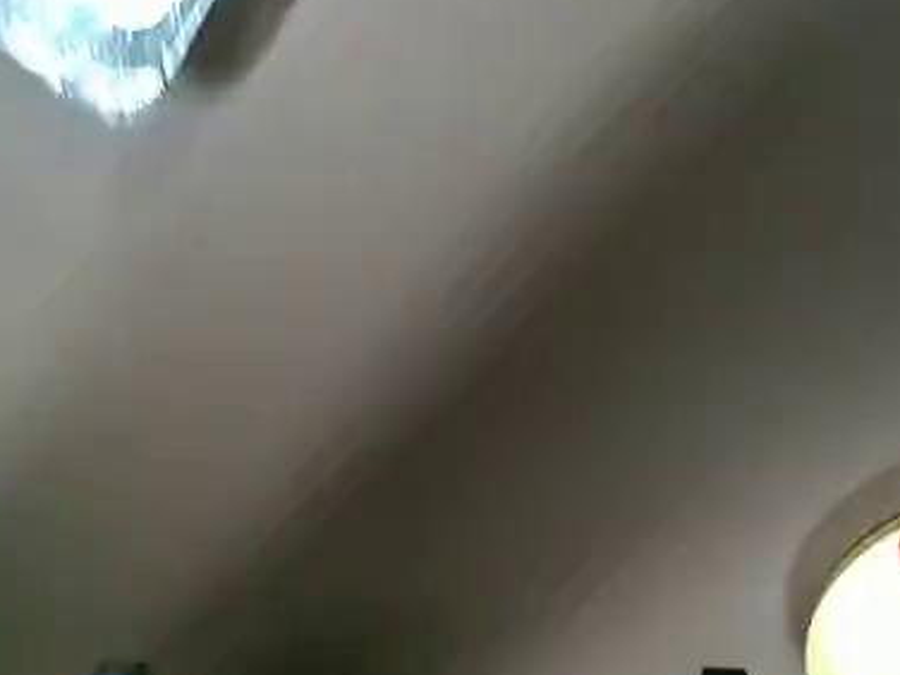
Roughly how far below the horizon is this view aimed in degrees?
Around 66°.
